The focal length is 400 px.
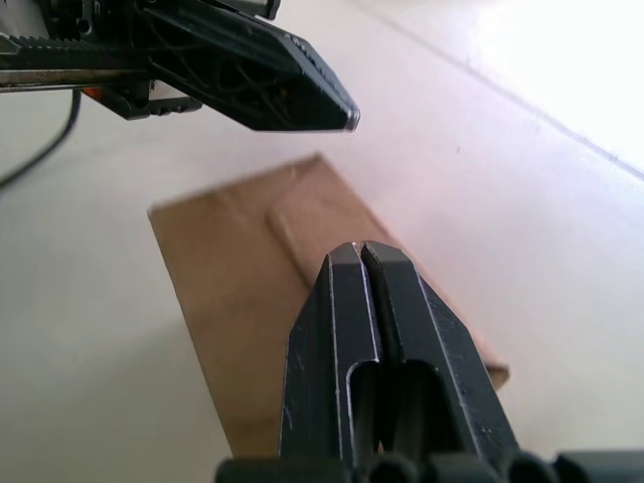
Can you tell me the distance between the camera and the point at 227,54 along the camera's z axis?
0.354 feet

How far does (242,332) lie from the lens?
102 mm

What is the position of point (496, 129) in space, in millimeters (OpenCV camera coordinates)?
(115, -72, 253)

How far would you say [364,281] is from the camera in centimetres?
7.4

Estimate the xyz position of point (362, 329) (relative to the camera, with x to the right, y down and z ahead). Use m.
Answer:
(0.007, 0.014, 0.063)

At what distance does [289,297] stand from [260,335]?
1.3cm

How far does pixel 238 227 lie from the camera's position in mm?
123

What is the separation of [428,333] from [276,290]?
53 mm

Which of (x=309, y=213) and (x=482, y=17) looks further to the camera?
(x=482, y=17)

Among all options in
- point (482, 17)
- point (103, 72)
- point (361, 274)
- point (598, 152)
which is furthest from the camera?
point (482, 17)

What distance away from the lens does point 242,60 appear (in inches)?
4.24

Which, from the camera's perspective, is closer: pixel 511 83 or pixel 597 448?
pixel 597 448

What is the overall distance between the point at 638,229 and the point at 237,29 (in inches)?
8.65

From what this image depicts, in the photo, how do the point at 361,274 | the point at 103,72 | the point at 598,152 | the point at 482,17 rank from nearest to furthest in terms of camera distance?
the point at 361,274 < the point at 103,72 < the point at 598,152 < the point at 482,17

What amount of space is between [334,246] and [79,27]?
0.091 m

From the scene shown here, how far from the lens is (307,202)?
0.409ft

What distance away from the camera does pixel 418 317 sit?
2.60 inches

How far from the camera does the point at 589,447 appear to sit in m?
0.141

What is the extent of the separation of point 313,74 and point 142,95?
5.4cm

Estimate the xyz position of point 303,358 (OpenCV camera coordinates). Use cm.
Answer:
(-0.2, 1.8, 6.1)

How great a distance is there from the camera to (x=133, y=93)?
0.119m
